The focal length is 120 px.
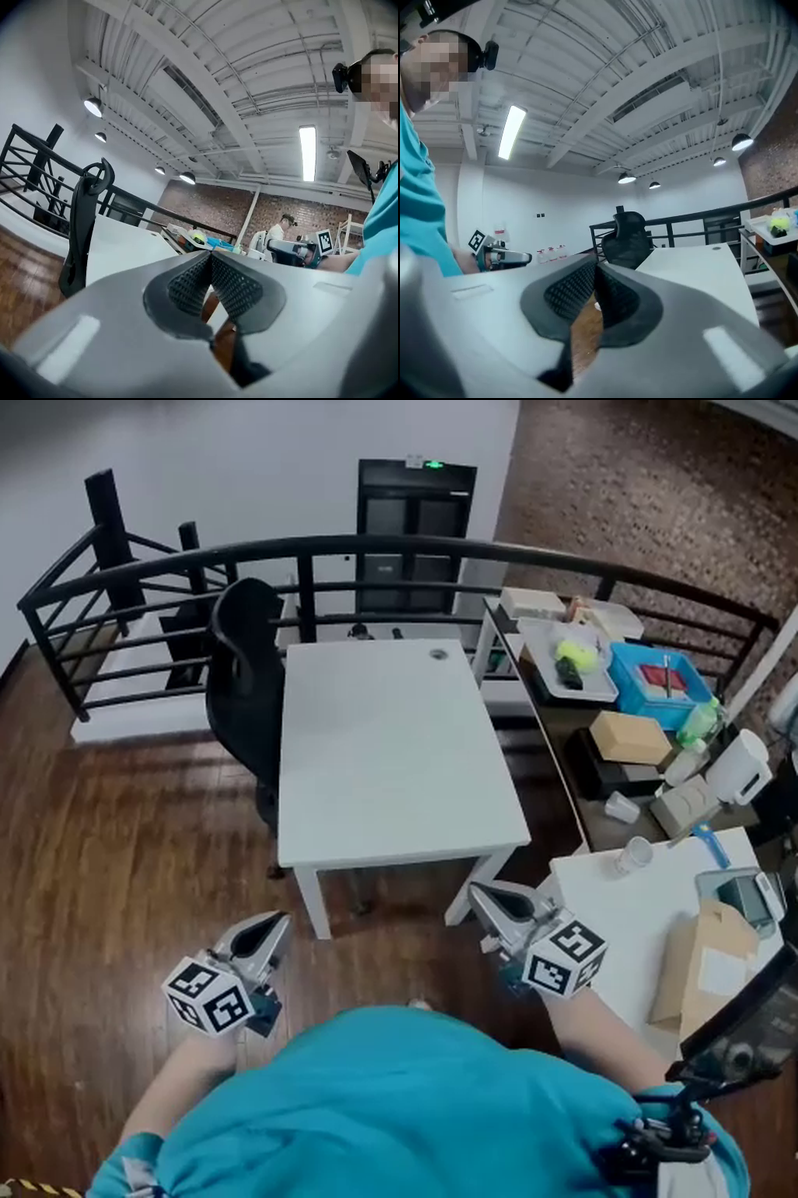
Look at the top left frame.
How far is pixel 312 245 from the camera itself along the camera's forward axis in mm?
209

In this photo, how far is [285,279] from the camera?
5.4 cm

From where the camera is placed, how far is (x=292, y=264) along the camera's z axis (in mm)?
221

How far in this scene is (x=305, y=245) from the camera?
0.219 m

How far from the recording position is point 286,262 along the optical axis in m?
0.230

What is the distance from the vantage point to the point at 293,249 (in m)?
0.219

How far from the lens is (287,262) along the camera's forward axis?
0.229m
